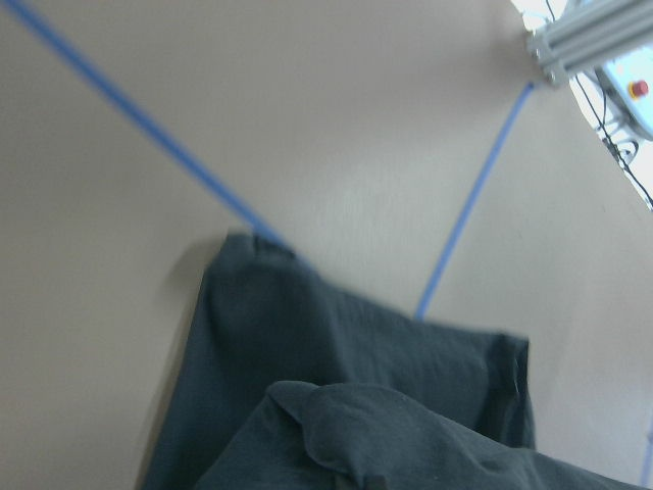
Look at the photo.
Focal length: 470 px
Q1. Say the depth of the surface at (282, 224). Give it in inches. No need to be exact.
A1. 14

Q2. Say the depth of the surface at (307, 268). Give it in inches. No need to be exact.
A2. 13

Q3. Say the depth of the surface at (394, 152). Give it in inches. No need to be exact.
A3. 16

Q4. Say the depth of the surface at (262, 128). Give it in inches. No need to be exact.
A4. 14

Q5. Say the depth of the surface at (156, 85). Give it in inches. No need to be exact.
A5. 12

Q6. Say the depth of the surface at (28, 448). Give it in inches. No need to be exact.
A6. 10

